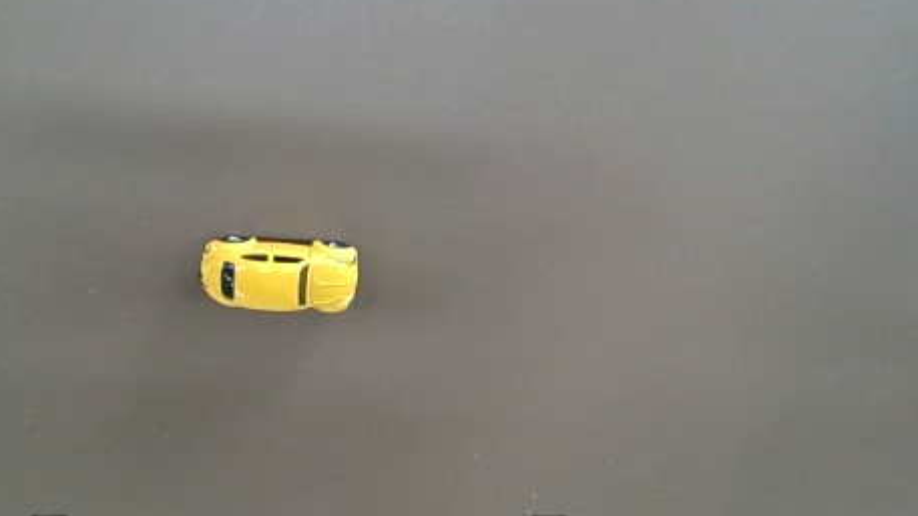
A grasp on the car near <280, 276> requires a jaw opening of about 4.7 centimeters.
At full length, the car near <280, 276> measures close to 10.7 centimeters.
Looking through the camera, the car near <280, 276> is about 50.9 centimeters away.
